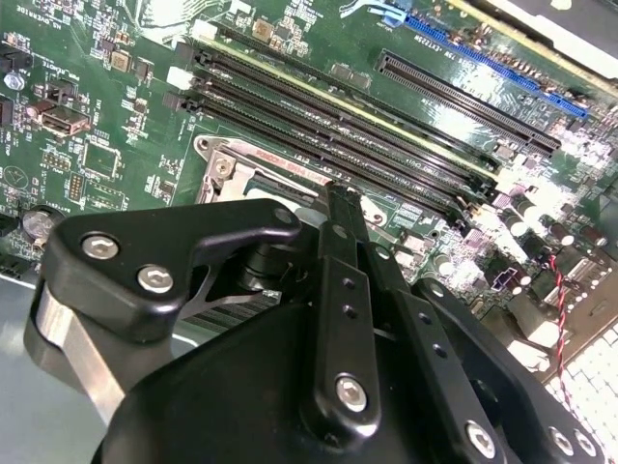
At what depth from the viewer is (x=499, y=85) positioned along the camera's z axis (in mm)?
165

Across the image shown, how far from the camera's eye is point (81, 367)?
2.86 inches

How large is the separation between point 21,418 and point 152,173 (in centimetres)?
12.3

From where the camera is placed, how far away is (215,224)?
9.8 centimetres

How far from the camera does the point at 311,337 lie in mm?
78

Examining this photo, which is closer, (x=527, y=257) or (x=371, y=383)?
(x=371, y=383)

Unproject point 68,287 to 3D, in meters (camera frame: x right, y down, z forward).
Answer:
(-0.044, 0.011, 0.070)

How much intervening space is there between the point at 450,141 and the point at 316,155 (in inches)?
2.46

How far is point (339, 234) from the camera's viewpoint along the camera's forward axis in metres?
0.12

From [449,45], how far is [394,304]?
0.388 feet

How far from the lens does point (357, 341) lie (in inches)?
3.05

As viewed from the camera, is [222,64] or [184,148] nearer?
[222,64]

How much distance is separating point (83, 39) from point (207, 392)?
168 mm

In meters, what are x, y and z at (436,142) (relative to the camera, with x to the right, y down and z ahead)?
(0.060, -0.040, 0.177)

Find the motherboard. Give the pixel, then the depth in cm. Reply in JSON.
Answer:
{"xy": [454, 192], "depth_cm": 18.6}

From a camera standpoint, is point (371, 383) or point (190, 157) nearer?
point (371, 383)

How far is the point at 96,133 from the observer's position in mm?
182

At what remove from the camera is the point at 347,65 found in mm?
163
